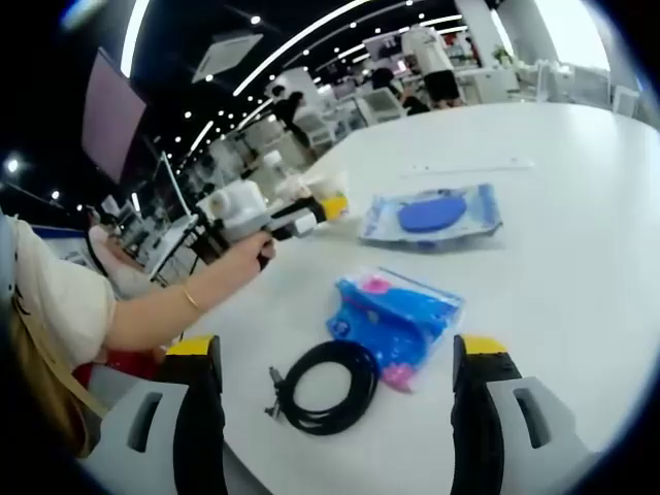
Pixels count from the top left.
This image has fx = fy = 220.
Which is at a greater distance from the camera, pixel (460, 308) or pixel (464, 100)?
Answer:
pixel (464, 100)
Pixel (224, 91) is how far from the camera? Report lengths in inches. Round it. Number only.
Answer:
132
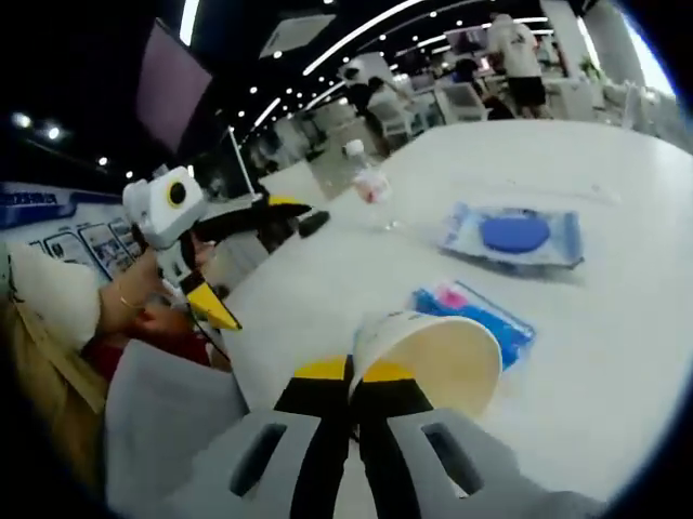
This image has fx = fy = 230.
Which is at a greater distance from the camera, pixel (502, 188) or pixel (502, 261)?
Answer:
pixel (502, 188)
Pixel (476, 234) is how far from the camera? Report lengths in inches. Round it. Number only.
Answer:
12
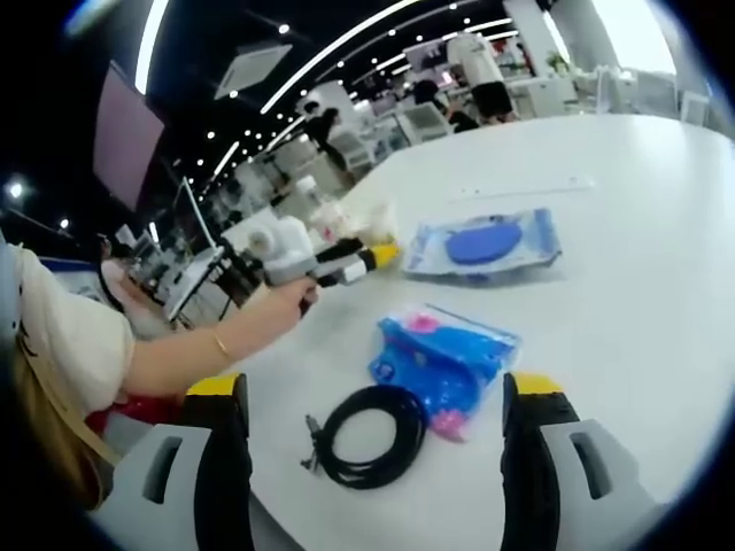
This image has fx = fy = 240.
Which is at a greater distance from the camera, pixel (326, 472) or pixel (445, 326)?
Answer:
pixel (445, 326)
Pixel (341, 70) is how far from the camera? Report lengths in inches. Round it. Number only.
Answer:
153
